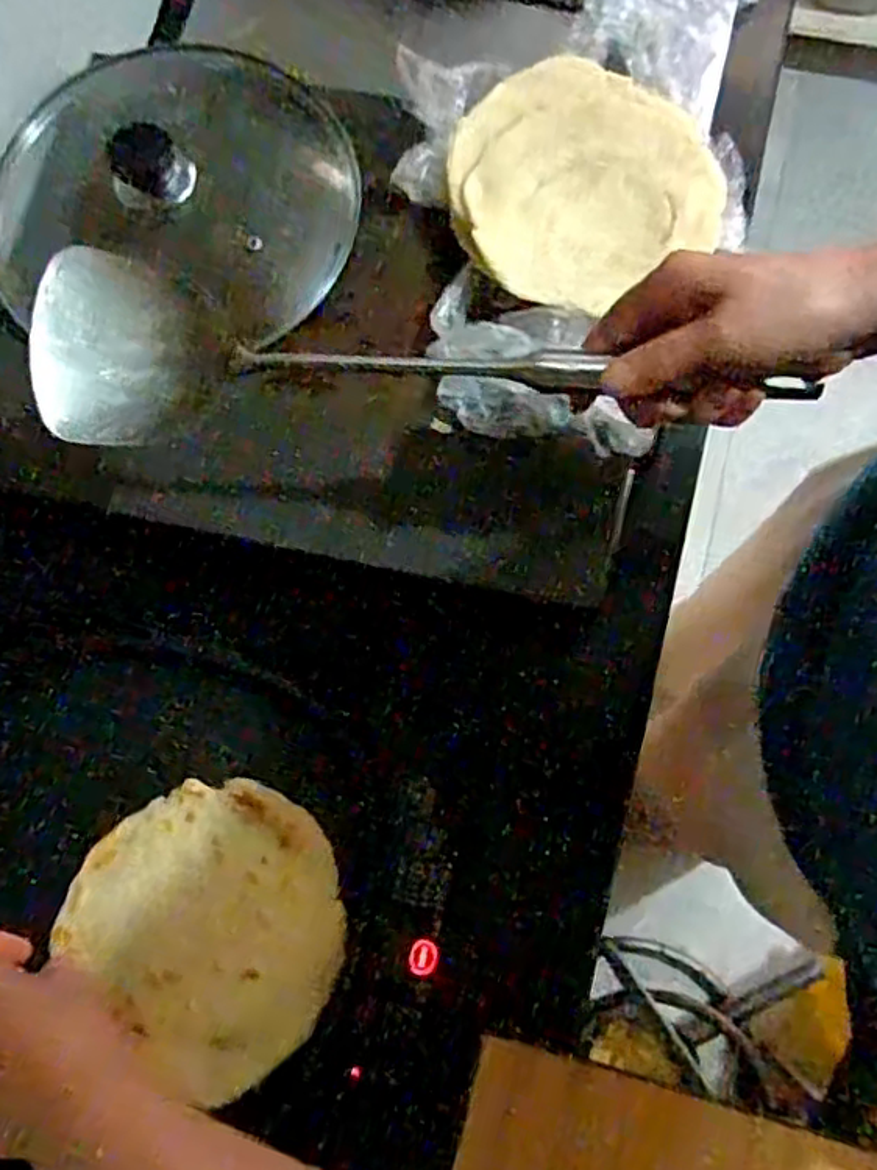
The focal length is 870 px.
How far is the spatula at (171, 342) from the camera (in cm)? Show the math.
Edges: (39, 277), (597, 392)
Actual size ≈ 28.1 cm
Size in pixels = √((597 − 39)² + (392 − 277)²) = 570 px
Depth = focal length × actual size ÷ size in pixels = 870 × 28.1 ÷ 570 = 42.9 cm
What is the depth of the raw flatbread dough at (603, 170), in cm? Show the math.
Edges: (446, 184), (727, 184)
Actual size ≈ 18.5 cm
Size in pixels = 727 − 446 = 281 px
Depth = focal length × actual size ÷ size in pixels = 870 × 18.5 ÷ 281 = 57.3 cm
